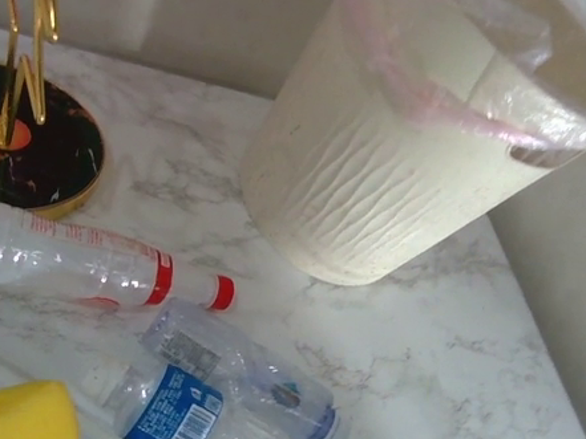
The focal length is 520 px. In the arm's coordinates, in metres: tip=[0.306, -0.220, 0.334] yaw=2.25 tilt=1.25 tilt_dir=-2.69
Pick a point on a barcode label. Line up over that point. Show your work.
Barcode label: at (198, 421)
Where the gripper would land: below the picture
Offset right in the picture ≈ 0.061 m
Offset up in the picture ≈ 0.085 m
Picture right, in the arm's axes = (cos(yaw), sin(yaw)) = (cos(2.25), sin(2.25)) = (-0.628, 0.778)
Picture up, in the arm's axes = (-sin(yaw), cos(yaw)) = (-0.778, -0.628)
Move = offset right × picture right + offset up × picture up = 0.061 × (-0.628, 0.778) + 0.085 × (-0.778, -0.628) = (-0.104, -0.006) m
Goal = tip + move = (0.306, -0.220) + (-0.104, -0.006) = (0.202, -0.226) m
Distance to move = √((-0.104)² + (-0.006)²) = 0.104 m
Lined up before the move (within 0.02 m)? 0.104 ≥ 0.02, so no
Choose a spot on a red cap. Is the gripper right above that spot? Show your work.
Red cap: at (225, 292)
Where the gripper would land: below the picture
Offset right in the picture ≈ 0.076 m
Offset up in the picture ≈ 0.210 m
Picture right, in the arm's axes = (cos(yaw), sin(yaw)) = (cos(2.25), sin(2.25)) = (-0.628, 0.778)
Picture up, in the arm's axes = (-sin(yaw), cos(yaw)) = (-0.778, -0.628)
Move = offset right × picture right + offset up × picture up = 0.076 × (-0.628, 0.778) + 0.210 × (-0.778, -0.628) = (-0.211, -0.073) m
Goal = tip + move = (0.306, -0.220) + (-0.211, -0.073) = (0.095, -0.293) m
Distance to move = √((-0.211)² + (-0.073)²) = 0.223 m
Lined up (within 0.02 m)? 0.223 ≥ 0.02, so no
